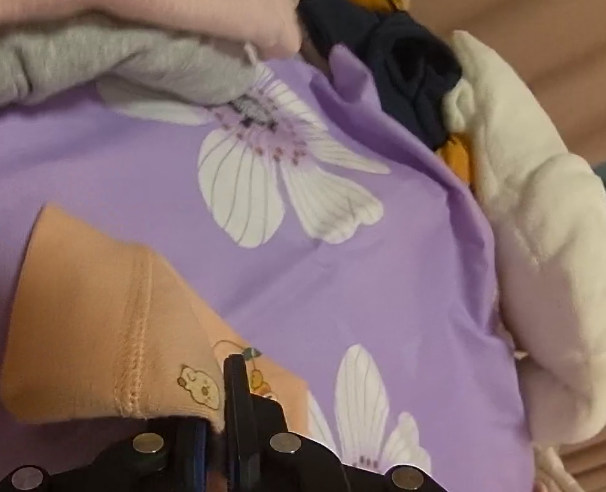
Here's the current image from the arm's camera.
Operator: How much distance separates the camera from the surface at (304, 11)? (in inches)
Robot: approximately 17 inches
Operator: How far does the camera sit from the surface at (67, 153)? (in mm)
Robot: approximately 129 millimeters
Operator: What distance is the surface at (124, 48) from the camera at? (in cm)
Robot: approximately 13 centimeters
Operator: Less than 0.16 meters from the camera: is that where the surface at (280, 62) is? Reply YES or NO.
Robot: NO
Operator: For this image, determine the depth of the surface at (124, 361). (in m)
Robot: approximately 0.09 meters
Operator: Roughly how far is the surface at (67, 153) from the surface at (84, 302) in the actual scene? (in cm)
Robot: approximately 7 centimeters
